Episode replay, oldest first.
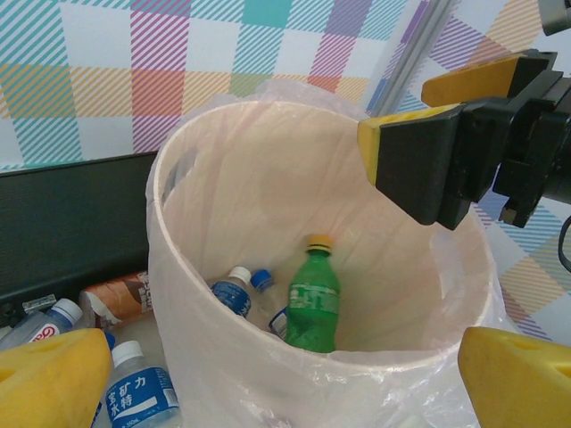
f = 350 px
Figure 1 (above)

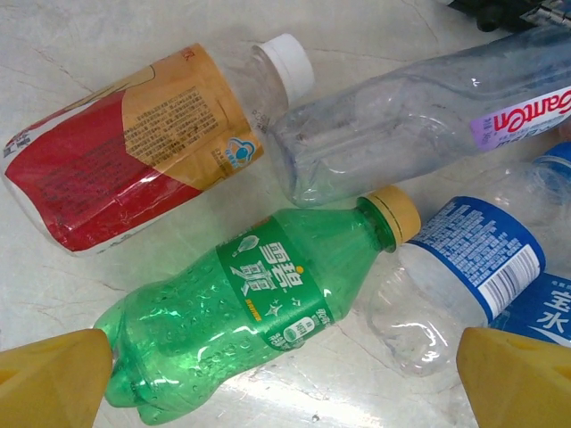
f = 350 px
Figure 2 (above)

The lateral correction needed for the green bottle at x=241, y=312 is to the left.
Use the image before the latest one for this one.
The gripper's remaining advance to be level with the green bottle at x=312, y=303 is 247 mm.
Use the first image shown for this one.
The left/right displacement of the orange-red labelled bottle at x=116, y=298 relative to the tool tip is 191 mm to the left.
